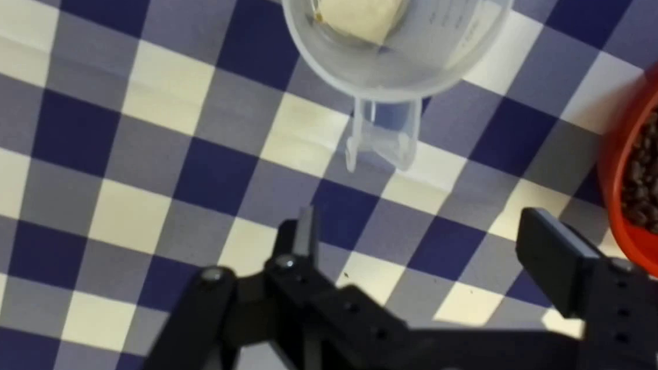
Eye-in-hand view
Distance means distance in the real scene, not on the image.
Quick check: how far is the spot at pixel [49, 323] from the spot at pixel [413, 37]?
=> 29.3 cm
Quick check: how far is the spot at pixel [500, 199] from the spot at pixel [514, 294]?
=> 7.9 cm
Quick check: how far is the spot at pixel [188, 360] from the spot at pixel [99, 298]?
=> 23.4 cm
Depth reading at the spot at pixel [35, 177]?
=> 25.0 cm
Quick one: depth of the spot at pixel [413, 37]?
=> 23.0 cm
If you measured from the camera, would the spot at pixel [514, 294] or the spot at pixel [188, 360] be closer?
=> The spot at pixel [188, 360]
What distance is the spot at pixel [500, 199] from the camera at?
=> 27.4 cm
I want to know how far the spot at pixel [99, 298] is from the camera.
=> 28.3 cm
